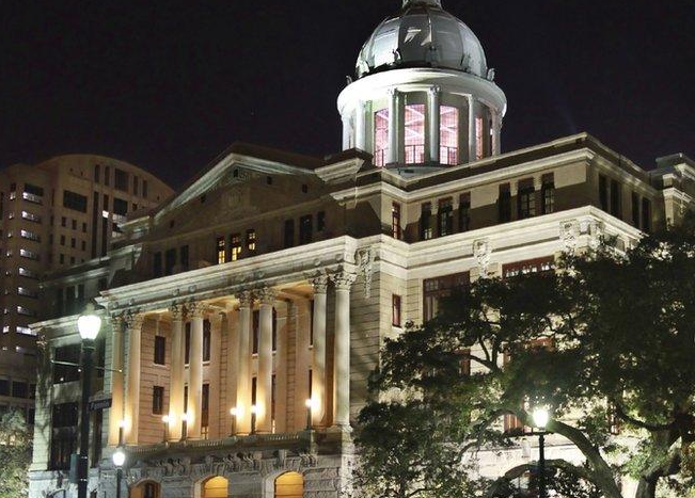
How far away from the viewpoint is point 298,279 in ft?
262

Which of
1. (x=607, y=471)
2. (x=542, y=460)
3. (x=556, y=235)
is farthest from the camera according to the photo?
(x=556, y=235)

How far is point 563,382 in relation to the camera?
44.1 metres

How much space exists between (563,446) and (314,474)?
15281 millimetres

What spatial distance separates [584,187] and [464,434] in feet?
90.4

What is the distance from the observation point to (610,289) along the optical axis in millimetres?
45354

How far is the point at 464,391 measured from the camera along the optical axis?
47539 millimetres

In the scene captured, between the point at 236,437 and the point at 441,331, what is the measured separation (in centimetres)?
3204

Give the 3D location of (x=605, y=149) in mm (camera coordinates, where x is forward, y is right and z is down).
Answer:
(74824, 15445, -5934)

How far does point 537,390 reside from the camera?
44440mm

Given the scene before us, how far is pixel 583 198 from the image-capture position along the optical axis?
236 ft

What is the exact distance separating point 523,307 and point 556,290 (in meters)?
1.41

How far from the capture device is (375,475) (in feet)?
187

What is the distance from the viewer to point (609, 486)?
4599 centimetres

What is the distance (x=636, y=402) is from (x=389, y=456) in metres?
13.3

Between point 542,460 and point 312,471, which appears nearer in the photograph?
point 542,460

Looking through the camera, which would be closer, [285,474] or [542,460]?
[542,460]

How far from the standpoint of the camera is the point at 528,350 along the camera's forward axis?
4689 cm

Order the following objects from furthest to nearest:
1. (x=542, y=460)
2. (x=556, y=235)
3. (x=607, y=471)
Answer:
(x=556, y=235)
(x=607, y=471)
(x=542, y=460)

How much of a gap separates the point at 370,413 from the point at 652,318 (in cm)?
1679

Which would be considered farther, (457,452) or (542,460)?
(457,452)

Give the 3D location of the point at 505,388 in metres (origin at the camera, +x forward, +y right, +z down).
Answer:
(45.99, 5.77, 5.11)

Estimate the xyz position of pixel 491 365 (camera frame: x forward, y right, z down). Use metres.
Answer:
(47.94, 5.48, 4.43)
